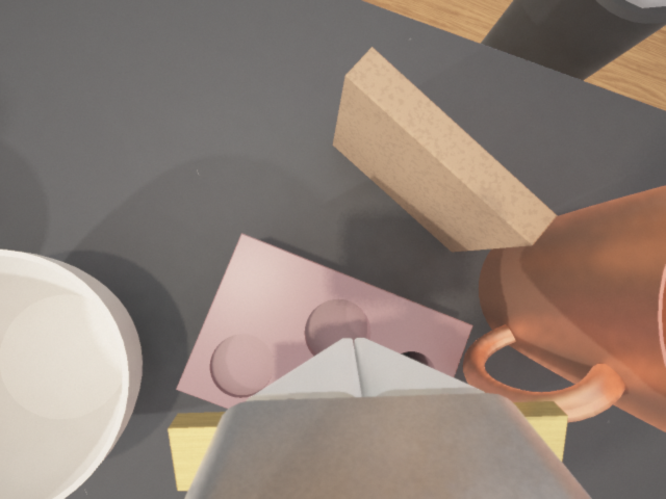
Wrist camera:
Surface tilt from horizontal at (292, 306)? 0 degrees
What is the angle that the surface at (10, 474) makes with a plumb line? 25 degrees
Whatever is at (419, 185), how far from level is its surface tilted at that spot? 90 degrees
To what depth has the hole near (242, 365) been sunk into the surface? 0.3 cm
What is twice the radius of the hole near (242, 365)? 2.9 cm
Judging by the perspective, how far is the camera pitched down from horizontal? 86 degrees
